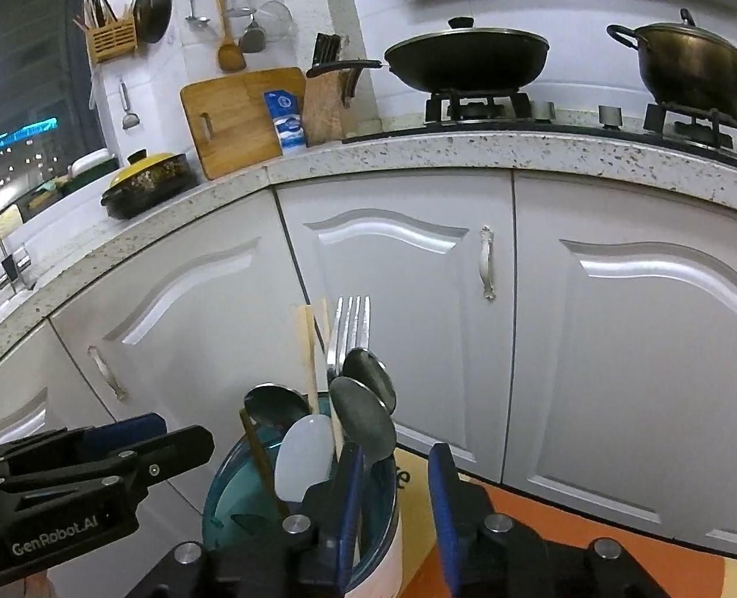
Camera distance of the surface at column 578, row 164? ~31.7 centimetres
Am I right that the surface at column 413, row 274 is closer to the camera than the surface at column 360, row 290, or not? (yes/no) Yes
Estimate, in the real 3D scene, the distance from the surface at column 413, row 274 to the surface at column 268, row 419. ~41.3 centimetres
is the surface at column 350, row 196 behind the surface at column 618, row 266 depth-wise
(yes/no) Yes
